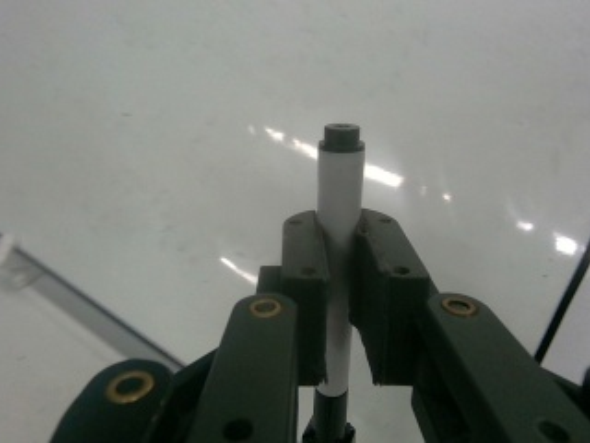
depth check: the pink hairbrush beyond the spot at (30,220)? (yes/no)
no pink hairbrush in this image
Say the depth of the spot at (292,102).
19.3 cm
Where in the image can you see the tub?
not in view
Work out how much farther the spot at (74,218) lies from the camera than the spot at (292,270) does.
15.7 cm
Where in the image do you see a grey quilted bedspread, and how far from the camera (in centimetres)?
no grey quilted bedspread in this image
